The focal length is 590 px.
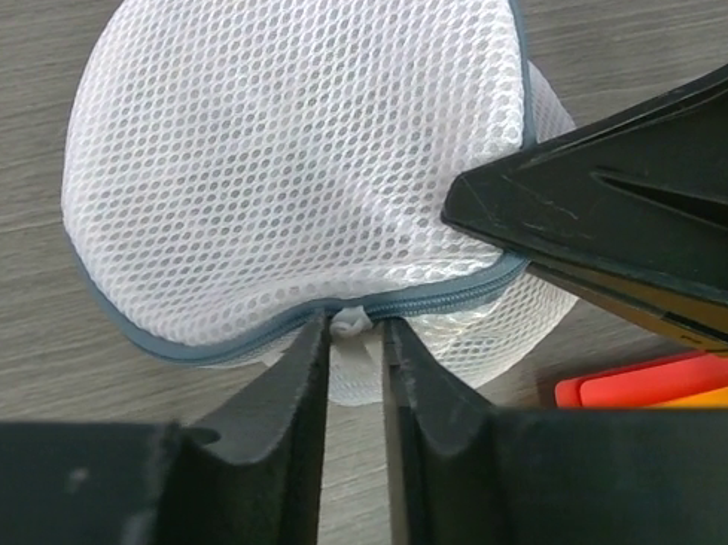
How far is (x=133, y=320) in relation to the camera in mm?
163

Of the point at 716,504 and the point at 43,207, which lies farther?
the point at 43,207

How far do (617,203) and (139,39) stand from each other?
14.1 centimetres

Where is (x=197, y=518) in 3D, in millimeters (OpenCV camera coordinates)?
(-11, 17, 40)

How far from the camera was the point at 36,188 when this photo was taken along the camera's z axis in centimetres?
28.5

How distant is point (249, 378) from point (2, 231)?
13.8cm

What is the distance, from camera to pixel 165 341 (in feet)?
0.53

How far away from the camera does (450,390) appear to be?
0.10 metres

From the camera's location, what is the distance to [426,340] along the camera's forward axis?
0.508 ft

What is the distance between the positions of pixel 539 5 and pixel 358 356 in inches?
10.76

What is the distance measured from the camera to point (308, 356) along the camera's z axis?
4.50 inches

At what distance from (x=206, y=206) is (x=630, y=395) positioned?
23.2 cm

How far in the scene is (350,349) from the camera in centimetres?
15.2

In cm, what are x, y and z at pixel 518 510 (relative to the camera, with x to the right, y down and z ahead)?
(0.9, 1.4, 3.6)

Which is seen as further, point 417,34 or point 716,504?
point 417,34

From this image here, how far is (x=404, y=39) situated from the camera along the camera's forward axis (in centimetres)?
15.4

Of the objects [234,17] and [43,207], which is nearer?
[234,17]

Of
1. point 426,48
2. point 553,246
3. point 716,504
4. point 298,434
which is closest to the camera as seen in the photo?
point 716,504

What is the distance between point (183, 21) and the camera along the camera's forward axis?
0.17 metres

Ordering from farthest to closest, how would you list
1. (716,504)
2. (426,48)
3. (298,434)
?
(426,48) > (298,434) > (716,504)

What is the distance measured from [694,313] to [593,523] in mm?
122

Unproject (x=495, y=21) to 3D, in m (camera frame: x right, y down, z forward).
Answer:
(0.034, -0.065, 0.148)

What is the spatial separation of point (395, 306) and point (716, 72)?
3.72 inches
